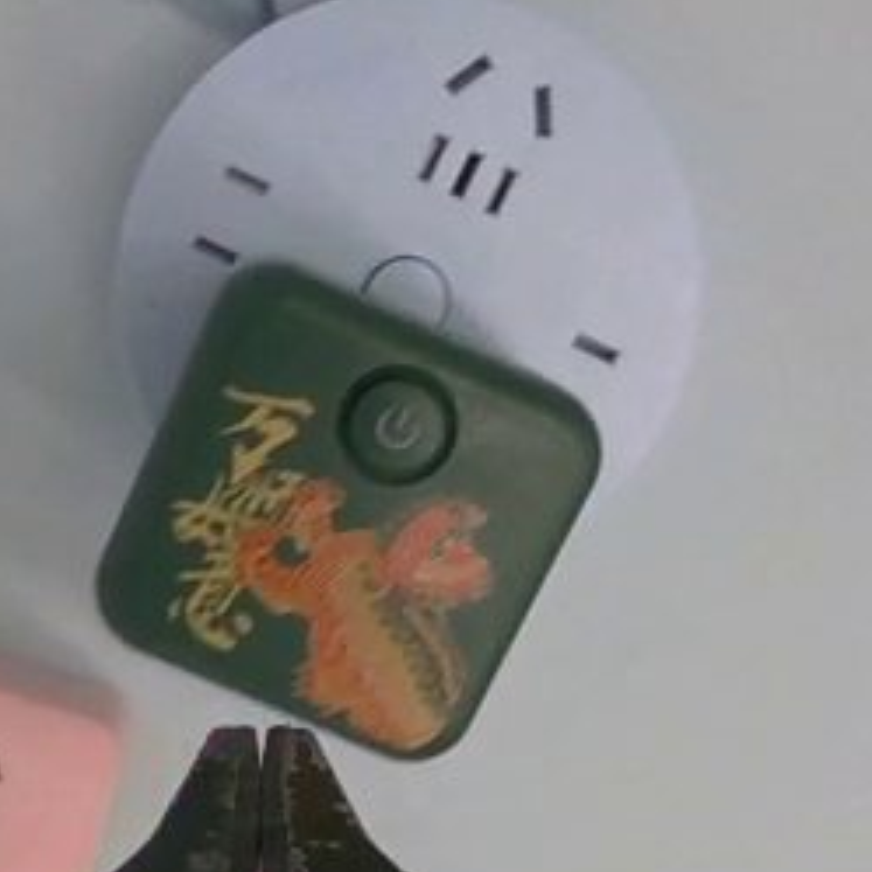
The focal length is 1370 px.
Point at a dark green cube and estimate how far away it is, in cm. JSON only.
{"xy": [358, 492], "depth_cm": 18.1}
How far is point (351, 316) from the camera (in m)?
0.178
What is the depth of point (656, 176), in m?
0.225
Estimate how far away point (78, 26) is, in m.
0.256
